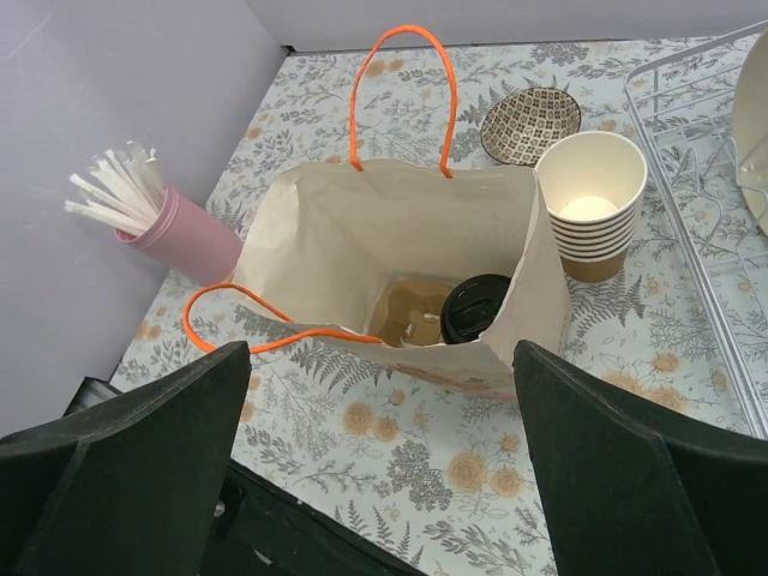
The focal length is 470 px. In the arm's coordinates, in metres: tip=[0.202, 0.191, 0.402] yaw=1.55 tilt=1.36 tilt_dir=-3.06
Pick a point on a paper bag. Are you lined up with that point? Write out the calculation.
Paper bag: pixel (340, 231)
Where the gripper would land if it went straight down: (549, 471)
Offset right in the image ≈ -0.139 m
Offset up in the image ≈ 0.205 m
Image right, in the arm's axes = (cos(yaw), sin(yaw)) = (cos(1.55), sin(1.55)) = (0.021, 1.000)
Image up, in the arm's axes = (-sin(yaw), cos(yaw)) = (-1.000, 0.021)
Move = offset right × image right + offset up × image up = -0.139 × (0.021, 1.000) + 0.205 × (-1.000, 0.021) = (-0.208, -0.135) m
New position = tip + move = (0.202, 0.191) + (-0.208, -0.135) = (-0.006, 0.056) m
Distance to move = √((-0.208)² + (-0.135)²) = 0.248 m
Lined up (within 0.02 m)? 0.248 ≥ 0.02, so no
